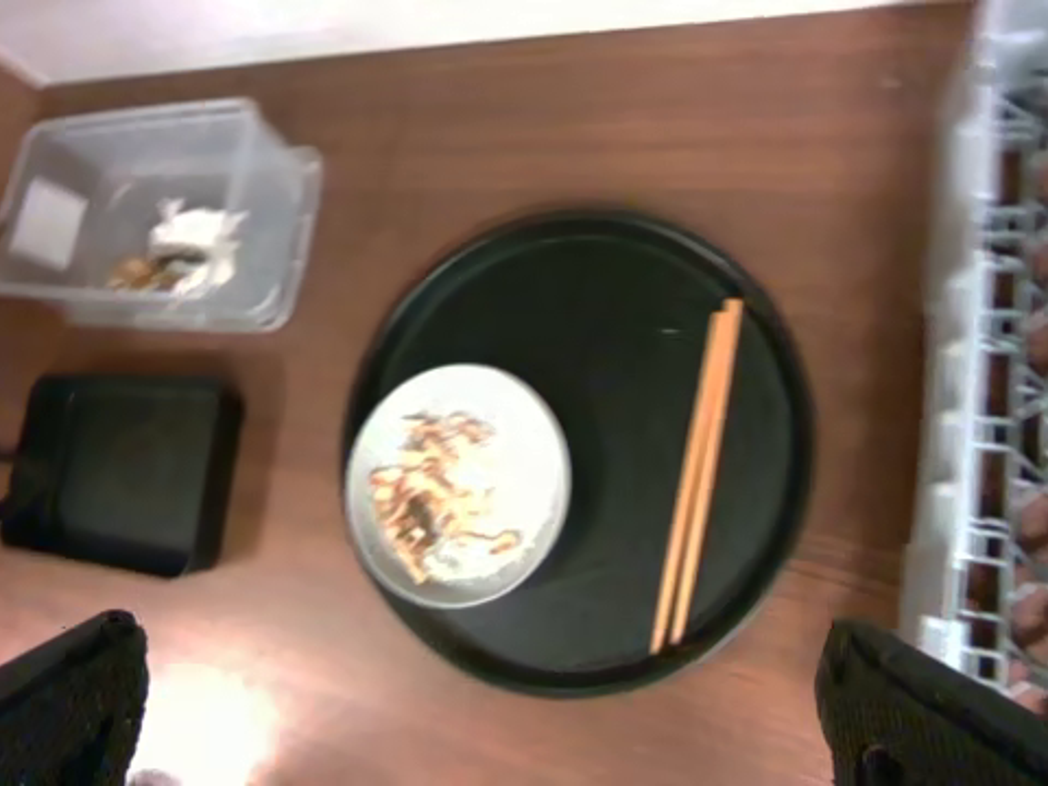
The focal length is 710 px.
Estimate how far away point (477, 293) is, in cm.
59.8
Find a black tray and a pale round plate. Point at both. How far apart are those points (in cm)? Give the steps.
Black tray: pixel (568, 302), depth ≈ 56.3 cm
Pale round plate: pixel (477, 391), depth ≈ 57.1 cm
Offset in the image plane ≈ 10.2 cm
Depth offset = 57.1 - 56.3 = 0.8 cm
Total distance = √(offset in the image plane² + depth offset²) = √(10.2² + 0.8²) = 10.2 cm
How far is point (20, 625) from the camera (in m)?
0.738
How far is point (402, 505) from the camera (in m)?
0.570
